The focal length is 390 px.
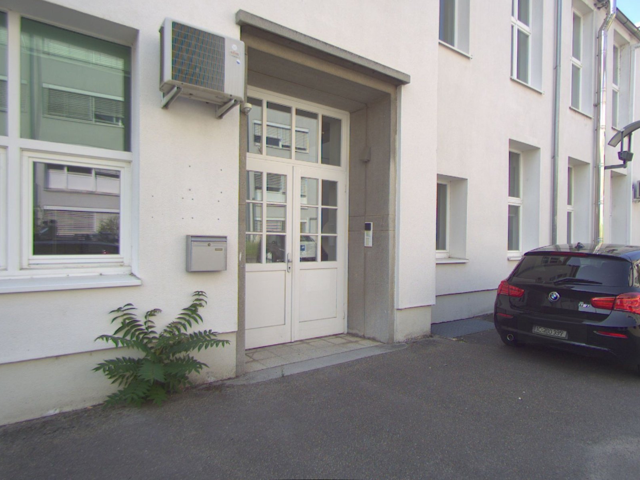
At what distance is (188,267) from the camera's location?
3563 millimetres

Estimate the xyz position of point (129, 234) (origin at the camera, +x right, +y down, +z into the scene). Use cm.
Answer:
(-169, -5, 349)

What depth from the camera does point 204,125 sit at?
3.75 m

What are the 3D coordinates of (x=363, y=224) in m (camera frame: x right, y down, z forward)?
(0.62, -0.21, 5.56)

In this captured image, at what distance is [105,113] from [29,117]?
1.88ft

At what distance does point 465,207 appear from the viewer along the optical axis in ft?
24.0

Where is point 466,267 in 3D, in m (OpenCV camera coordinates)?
(2.73, 0.49, 7.36)

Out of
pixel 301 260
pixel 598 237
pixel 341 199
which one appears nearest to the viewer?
pixel 301 260

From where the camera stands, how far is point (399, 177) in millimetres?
5397

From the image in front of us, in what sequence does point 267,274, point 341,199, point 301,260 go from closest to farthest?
point 267,274 → point 301,260 → point 341,199

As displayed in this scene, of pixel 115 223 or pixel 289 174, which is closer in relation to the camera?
pixel 115 223

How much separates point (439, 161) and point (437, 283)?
2.05 meters

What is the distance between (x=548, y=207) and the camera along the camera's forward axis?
30.5ft

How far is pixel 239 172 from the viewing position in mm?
4006

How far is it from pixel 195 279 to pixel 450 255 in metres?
5.27

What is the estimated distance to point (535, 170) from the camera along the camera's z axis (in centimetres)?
897

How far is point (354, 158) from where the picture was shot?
582cm

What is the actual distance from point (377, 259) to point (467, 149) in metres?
3.22

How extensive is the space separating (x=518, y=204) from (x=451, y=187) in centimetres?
272

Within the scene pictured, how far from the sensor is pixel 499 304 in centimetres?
504

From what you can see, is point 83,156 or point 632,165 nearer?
point 83,156

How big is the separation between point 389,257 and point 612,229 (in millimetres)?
10861

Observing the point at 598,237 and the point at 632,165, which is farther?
the point at 632,165
